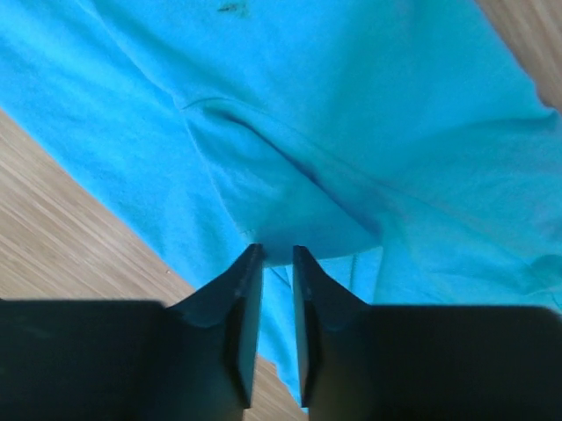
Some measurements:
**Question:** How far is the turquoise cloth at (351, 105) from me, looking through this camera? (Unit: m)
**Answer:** 0.136 meters

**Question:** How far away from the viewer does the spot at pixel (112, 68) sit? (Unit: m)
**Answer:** 0.153 meters

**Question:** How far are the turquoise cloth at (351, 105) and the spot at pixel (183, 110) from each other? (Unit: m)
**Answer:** 0.067 meters

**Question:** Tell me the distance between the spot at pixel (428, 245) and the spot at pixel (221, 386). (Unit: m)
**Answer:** 0.126 meters

